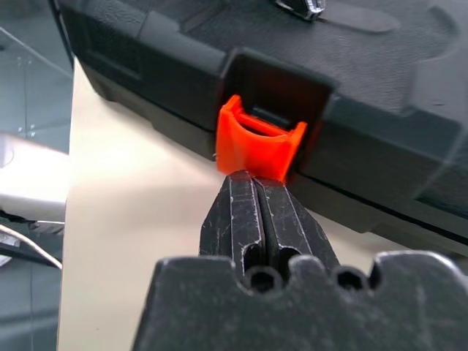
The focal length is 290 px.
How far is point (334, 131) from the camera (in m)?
0.093
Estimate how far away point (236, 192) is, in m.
0.077
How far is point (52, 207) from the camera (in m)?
0.316
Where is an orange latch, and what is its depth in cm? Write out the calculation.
Location: (259, 142)
Endpoints: (216, 128), (293, 159)
Span in pixels = sqrt((293 - 216)**2 + (159 - 128)**2) = 83 px
Real span ~ 3.0 cm
Depth = focal length * real span / span in pixels = 290 * 3.0 / 83 = 10.5 cm
